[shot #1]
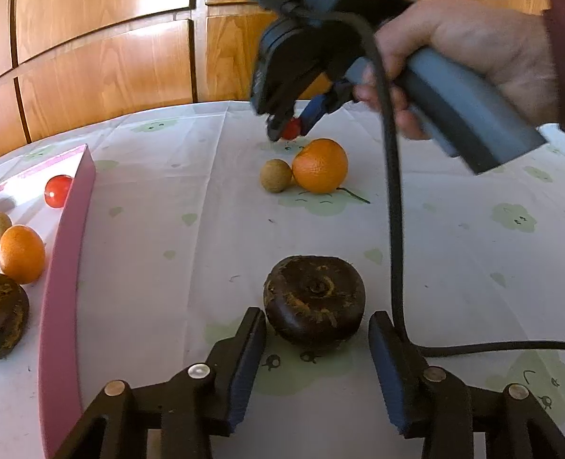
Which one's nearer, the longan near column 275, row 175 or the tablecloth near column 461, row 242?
tablecloth
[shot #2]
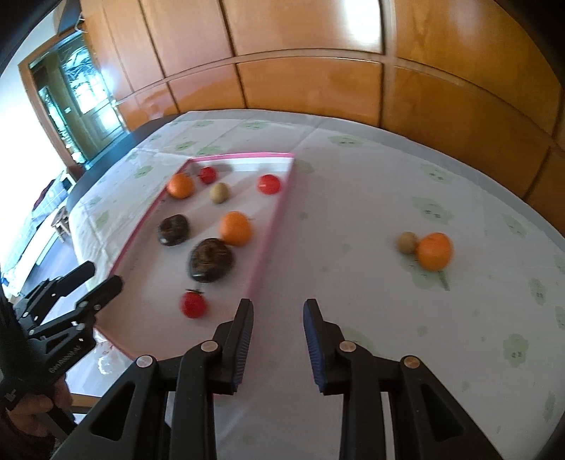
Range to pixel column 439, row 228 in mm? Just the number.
218
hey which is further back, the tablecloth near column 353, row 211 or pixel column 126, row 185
pixel column 126, row 185
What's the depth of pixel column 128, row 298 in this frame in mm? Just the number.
217
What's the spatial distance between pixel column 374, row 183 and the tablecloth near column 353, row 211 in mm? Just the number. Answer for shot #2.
68
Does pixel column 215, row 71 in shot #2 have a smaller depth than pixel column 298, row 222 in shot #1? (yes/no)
no
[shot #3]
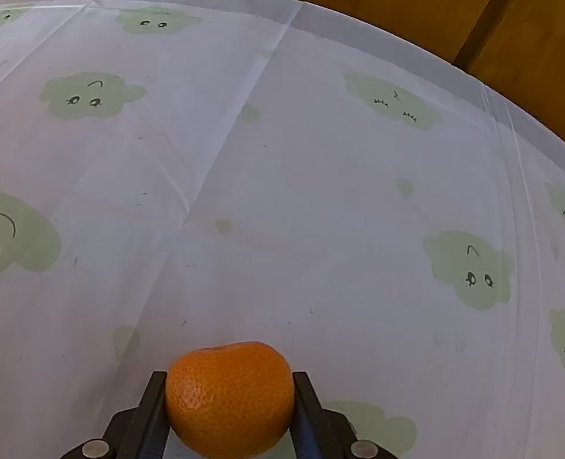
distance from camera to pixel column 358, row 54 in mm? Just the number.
242
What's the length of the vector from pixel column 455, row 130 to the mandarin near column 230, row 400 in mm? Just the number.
228
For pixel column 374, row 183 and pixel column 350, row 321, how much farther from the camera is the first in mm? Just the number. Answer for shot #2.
92
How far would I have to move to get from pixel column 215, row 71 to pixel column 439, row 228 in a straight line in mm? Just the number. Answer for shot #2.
659
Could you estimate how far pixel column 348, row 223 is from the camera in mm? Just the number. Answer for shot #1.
183
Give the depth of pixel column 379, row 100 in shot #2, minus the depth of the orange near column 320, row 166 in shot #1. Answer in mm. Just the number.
135
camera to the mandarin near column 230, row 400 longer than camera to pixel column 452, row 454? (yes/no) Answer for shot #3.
no
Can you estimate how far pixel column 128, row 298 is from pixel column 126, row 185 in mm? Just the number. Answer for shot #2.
313
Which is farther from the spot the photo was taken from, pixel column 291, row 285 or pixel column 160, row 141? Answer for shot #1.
pixel column 160, row 141
